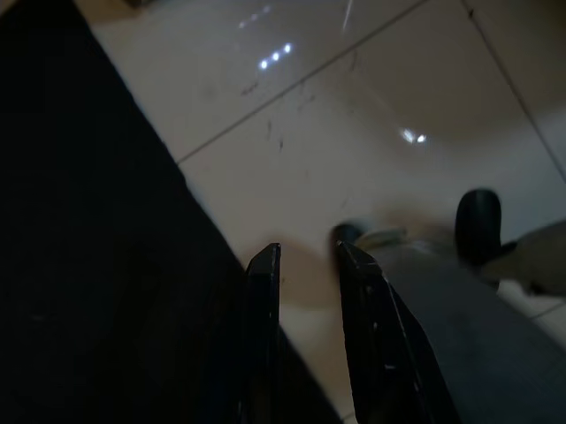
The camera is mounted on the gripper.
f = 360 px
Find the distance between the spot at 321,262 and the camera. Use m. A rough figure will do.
0.64 m

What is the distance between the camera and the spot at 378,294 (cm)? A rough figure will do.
8 cm

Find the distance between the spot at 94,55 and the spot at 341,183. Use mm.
500 mm

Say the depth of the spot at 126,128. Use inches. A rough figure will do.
25 in

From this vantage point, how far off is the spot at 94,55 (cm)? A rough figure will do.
65 cm

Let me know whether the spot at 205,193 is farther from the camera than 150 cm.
no

